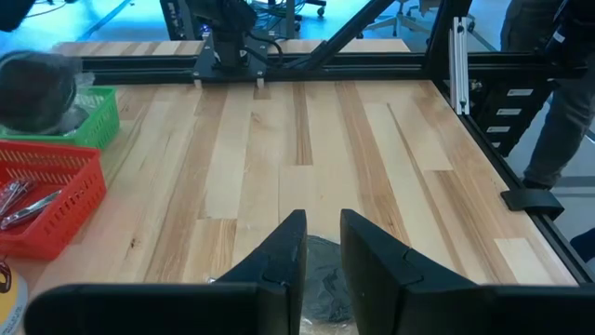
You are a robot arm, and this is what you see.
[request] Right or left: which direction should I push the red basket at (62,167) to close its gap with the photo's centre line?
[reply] Right.
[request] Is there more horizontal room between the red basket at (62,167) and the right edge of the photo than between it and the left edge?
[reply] Yes.
